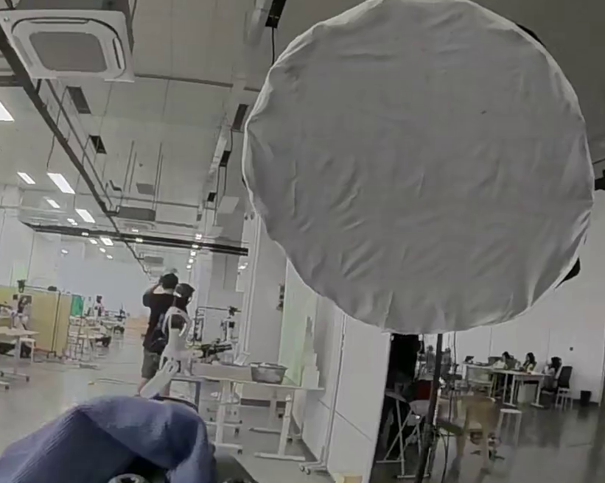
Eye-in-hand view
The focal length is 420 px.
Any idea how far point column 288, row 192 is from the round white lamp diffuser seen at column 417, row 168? approximately 0.33 m
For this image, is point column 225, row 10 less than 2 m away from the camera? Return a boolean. false
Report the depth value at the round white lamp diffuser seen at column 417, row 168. approximately 0.90 m
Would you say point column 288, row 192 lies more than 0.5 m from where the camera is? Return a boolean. true
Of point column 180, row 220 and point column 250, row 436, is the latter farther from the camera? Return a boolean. false
